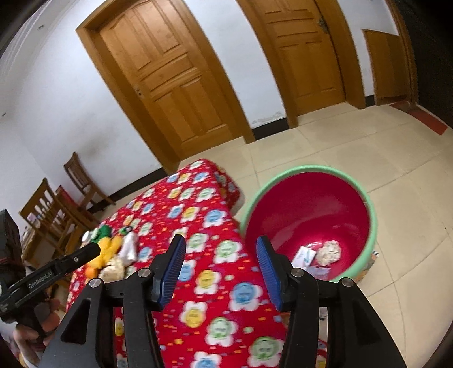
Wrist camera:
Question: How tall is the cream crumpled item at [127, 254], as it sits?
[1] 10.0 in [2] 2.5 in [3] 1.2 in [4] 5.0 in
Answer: 3

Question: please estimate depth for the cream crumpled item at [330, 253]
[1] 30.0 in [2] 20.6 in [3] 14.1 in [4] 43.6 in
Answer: 3

